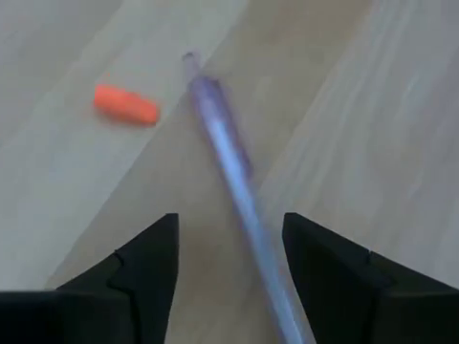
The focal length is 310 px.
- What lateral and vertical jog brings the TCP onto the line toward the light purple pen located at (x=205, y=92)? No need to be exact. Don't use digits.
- Left by one centimetre, then up by four centimetres
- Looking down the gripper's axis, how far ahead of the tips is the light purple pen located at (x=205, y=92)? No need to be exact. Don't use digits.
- Four centimetres
